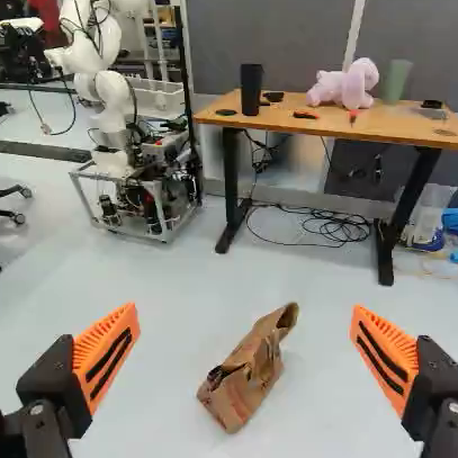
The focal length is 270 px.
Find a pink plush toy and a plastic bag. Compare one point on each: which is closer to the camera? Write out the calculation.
Pink plush toy: pixel (348, 86), depth ≈ 110.3 cm
Plastic bag: pixel (424, 222), depth ≈ 136.1 cm
Depths: 110.3 < 136.1
Closer: pink plush toy
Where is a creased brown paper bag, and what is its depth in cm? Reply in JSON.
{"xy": [251, 368], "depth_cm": 75.0}
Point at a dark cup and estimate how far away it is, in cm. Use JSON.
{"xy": [249, 90], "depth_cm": 95.6}
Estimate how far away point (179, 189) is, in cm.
148.1
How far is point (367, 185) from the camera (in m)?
1.60
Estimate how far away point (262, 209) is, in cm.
180.6
